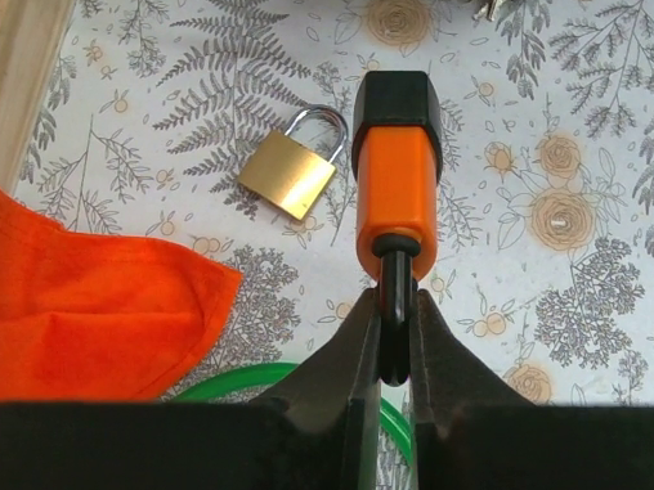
width (the brass padlock) - 4.6 cm
